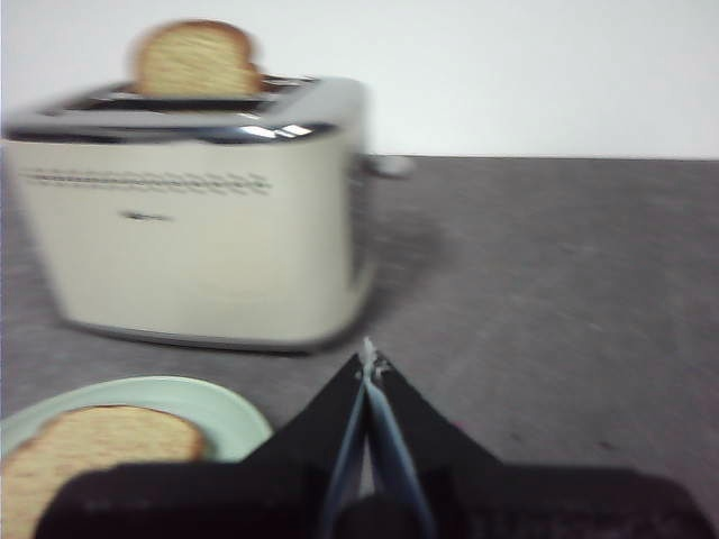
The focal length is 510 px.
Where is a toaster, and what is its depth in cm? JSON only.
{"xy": [200, 221], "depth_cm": 32.5}
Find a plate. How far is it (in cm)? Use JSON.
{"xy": [233, 427], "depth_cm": 31.9}
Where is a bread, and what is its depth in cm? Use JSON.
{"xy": [188, 56], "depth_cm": 38.0}
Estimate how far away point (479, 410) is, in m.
0.336
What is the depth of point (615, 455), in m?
0.301
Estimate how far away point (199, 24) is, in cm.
37.4
